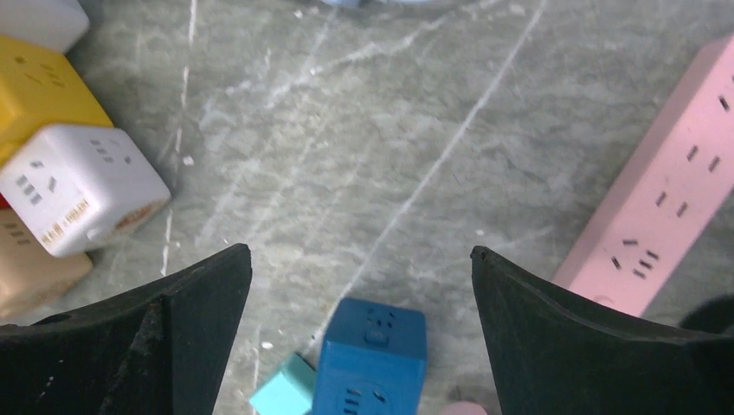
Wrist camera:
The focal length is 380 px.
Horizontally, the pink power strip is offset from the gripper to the right.
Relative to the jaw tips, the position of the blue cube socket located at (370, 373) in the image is lower.
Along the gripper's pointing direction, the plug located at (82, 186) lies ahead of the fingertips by 5.7 cm.
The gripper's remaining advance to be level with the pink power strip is 5.6 cm.
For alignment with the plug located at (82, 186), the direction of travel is left.
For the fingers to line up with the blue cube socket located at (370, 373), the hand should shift 0.4 cm to the right.
